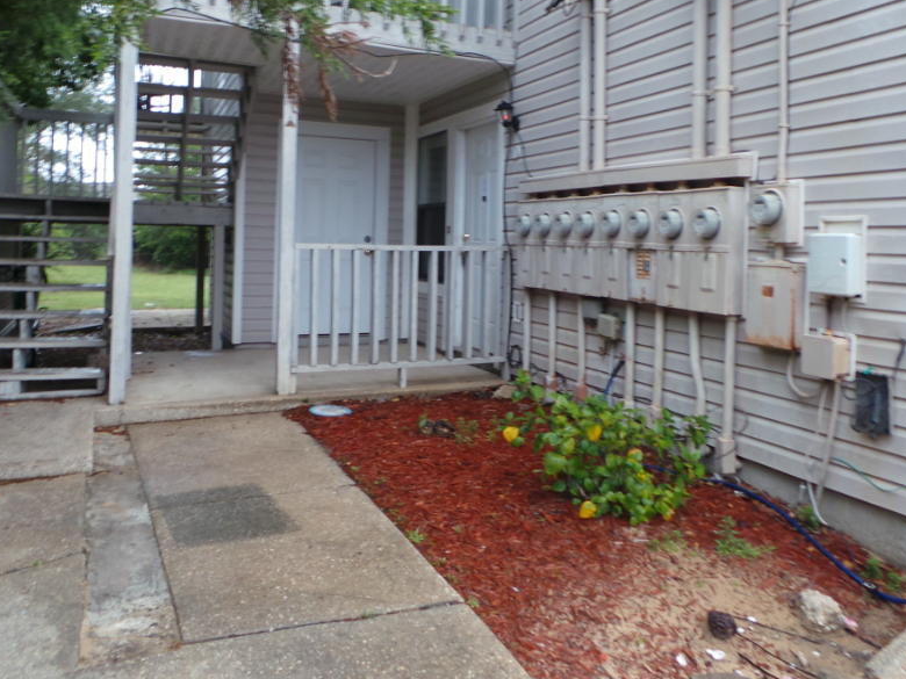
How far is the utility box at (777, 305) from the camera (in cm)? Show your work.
Edge pixels: (773, 259), (773, 349)
True span ≈ 42.3 cm
Span in pixels = 349 − 259 = 90 px
Focal length ≈ 790 px
Distance = focal length × true span ÷ span in pixels = 790 × 42.3 ÷ 90 = 371.3 cm
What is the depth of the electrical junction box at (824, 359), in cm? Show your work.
Edge pixels: (799, 356), (856, 356)
True span ≈ 24.4 cm
Span in pixels = 856 − 799 = 57 px
Distance = focal length × true span ÷ span in pixels = 790 × 24.4 ÷ 57 = 338.2 cm
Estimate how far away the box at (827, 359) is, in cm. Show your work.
Edge pixels: (799, 355), (855, 355)
True span ≈ 23.9 cm
Span in pixels = 855 − 799 = 56 px
Distance = focal length × true span ÷ span in pixels = 790 × 23.9 ÷ 56 = 337.2 cm
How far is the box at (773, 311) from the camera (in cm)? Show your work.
Edge pixels: (773, 259), (773, 349)
True span ≈ 42.3 cm
Span in pixels = 349 − 259 = 90 px
Distance = focal length × true span ÷ span in pixels = 790 × 42.3 ÷ 90 = 371.3 cm
